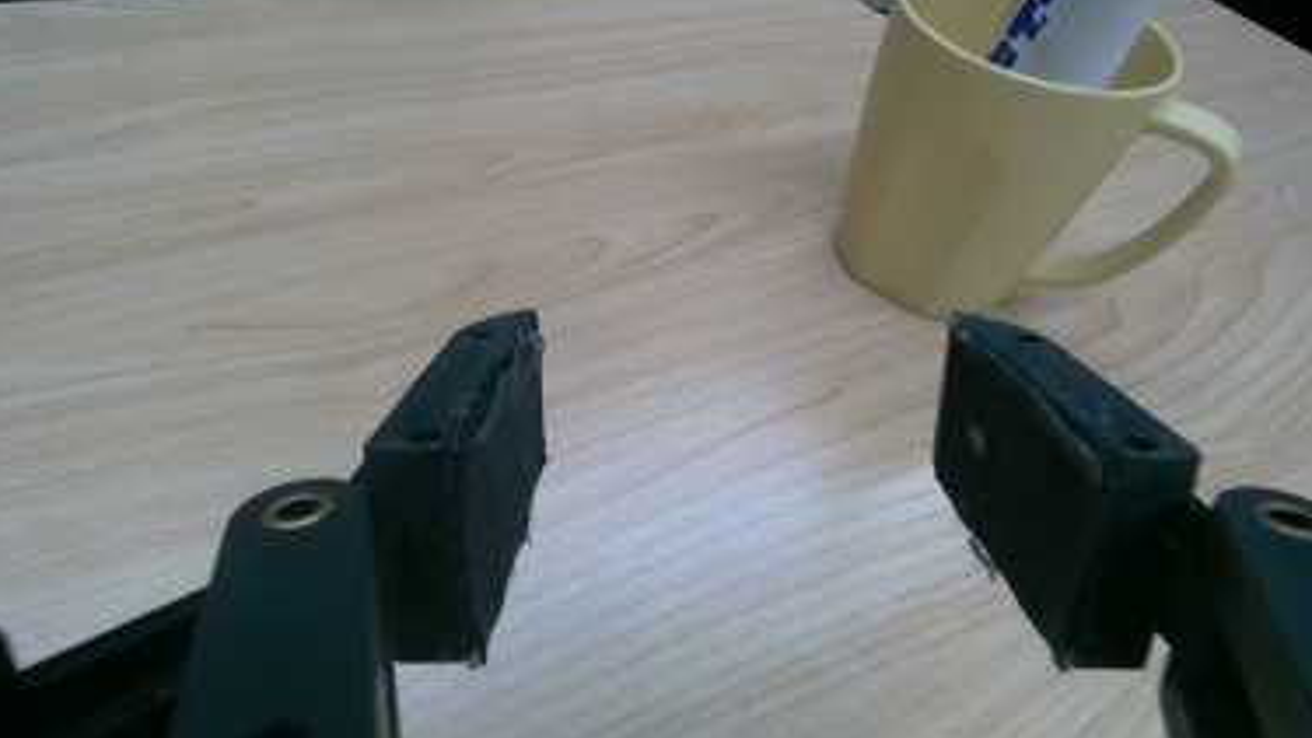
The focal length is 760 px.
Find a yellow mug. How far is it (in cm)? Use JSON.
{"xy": [991, 148], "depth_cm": 22.3}
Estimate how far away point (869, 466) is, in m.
0.238
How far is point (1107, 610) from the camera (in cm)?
7.2
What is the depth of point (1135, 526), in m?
0.069
